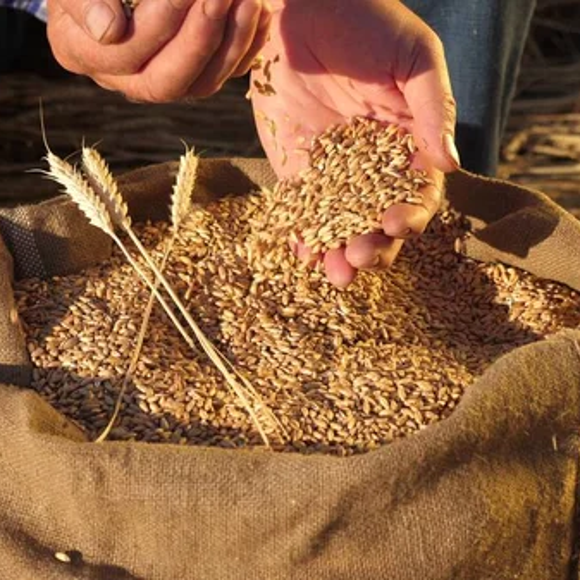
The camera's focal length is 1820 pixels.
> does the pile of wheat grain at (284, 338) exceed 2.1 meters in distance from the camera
nope
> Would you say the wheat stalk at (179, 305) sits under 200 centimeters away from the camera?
yep
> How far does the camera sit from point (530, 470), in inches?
Close to 44 inches.
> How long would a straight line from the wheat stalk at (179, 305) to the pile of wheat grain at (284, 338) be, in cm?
Just about 7 centimeters.
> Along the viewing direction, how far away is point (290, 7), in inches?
It's roughly 54 inches from the lens.
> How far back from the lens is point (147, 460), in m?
Roughly 1.08 meters.
